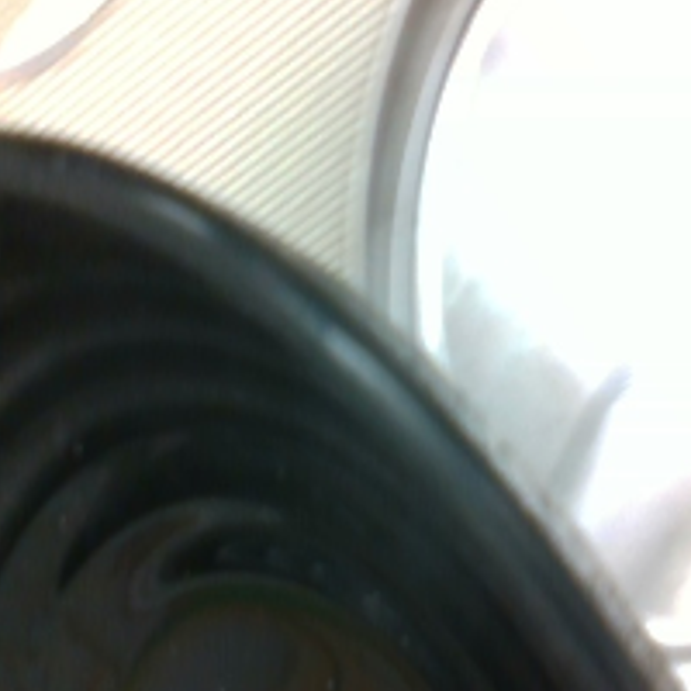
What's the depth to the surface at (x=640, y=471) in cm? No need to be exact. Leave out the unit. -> 22
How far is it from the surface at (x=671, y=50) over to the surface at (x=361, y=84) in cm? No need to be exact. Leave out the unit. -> 8
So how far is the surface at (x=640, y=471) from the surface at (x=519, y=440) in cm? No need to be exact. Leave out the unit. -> 3
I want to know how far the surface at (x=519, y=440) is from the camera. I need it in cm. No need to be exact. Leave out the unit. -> 23
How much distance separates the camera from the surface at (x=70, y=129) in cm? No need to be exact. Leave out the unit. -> 24
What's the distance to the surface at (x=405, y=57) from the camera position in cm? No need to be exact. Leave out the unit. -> 23
